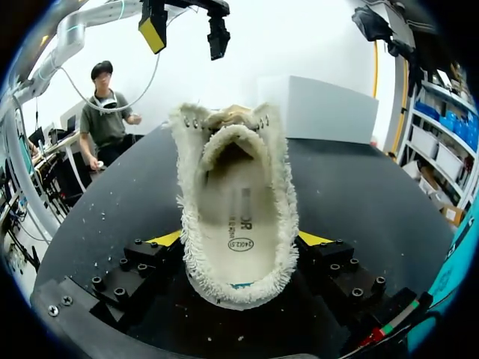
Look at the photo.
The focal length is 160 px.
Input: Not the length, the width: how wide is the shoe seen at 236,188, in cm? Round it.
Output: 7
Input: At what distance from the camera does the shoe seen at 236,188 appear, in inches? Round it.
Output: 5
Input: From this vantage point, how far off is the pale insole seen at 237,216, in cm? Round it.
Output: 12
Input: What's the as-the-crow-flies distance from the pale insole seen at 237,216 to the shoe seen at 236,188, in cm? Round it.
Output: 3
